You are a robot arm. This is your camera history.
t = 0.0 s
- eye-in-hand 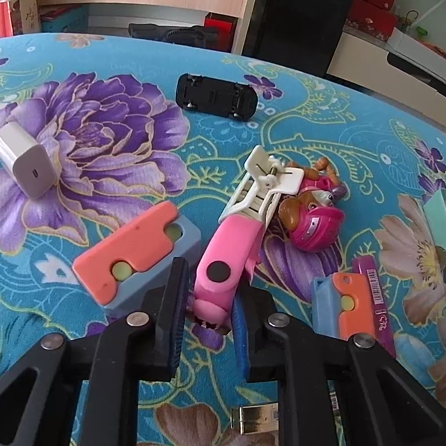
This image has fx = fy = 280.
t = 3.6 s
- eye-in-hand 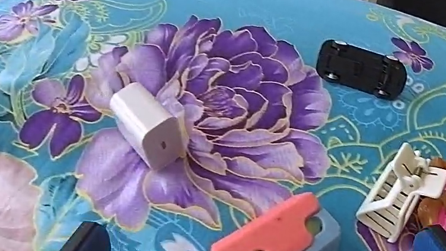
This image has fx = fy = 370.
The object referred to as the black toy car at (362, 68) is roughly 3.0 inches long.
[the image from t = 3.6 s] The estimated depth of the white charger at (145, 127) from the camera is 8.1 inches.
